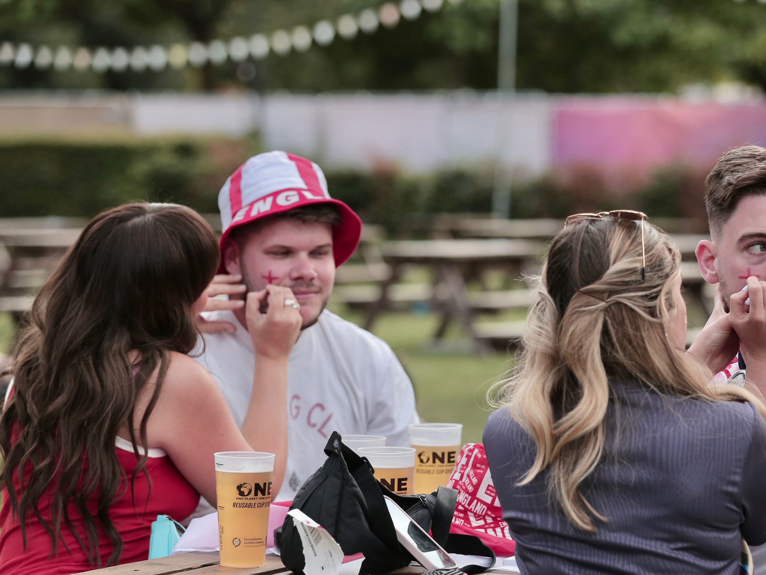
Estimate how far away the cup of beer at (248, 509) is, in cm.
461.7
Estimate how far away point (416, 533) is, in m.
4.60
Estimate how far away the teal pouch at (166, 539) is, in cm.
511.7
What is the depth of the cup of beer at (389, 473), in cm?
527.7
